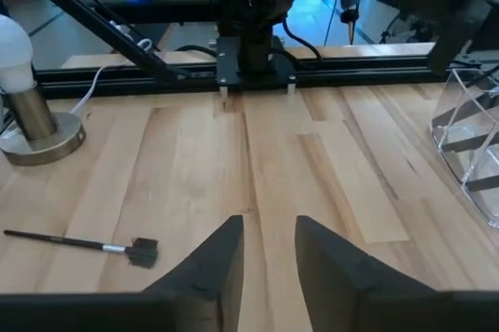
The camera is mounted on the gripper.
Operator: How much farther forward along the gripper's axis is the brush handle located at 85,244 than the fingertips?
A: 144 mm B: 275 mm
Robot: A: 144 mm
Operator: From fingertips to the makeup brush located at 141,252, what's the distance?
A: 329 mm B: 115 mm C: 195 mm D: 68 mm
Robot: C: 195 mm
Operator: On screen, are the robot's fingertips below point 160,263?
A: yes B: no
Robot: B: no
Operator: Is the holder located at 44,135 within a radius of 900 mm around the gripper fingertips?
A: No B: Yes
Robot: B: Yes
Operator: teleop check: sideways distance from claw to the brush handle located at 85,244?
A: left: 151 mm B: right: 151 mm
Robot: A: left: 151 mm
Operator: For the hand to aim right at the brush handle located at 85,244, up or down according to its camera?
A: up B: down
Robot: B: down
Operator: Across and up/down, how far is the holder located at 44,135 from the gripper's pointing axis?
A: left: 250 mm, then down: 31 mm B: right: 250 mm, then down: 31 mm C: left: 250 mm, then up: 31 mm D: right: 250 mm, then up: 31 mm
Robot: A: left: 250 mm, then down: 31 mm
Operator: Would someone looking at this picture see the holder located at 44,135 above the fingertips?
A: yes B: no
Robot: A: yes
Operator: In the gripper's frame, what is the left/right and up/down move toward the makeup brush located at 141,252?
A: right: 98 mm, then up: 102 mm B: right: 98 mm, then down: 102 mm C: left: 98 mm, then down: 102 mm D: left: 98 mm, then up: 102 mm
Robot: C: left: 98 mm, then down: 102 mm
